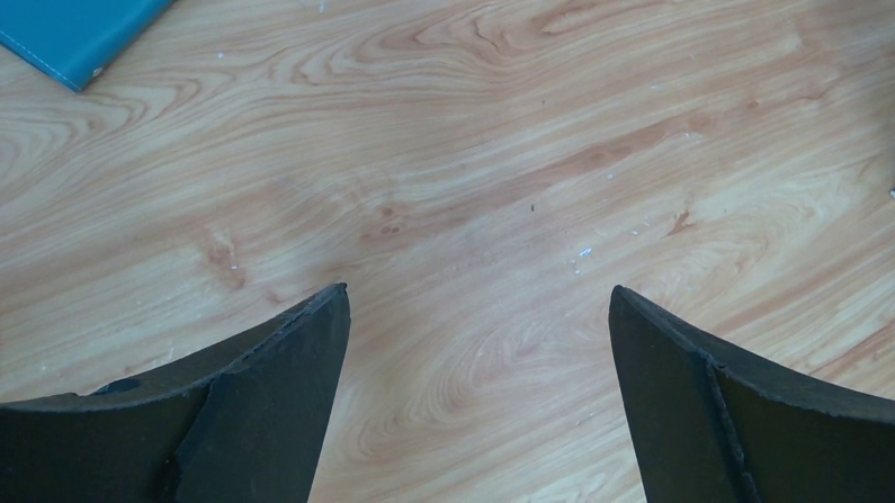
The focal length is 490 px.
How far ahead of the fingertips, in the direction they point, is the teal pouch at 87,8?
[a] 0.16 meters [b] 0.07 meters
a
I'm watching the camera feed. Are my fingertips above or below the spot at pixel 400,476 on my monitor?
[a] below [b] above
b
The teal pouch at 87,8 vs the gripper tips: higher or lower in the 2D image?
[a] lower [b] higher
b
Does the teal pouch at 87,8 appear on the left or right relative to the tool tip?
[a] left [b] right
a
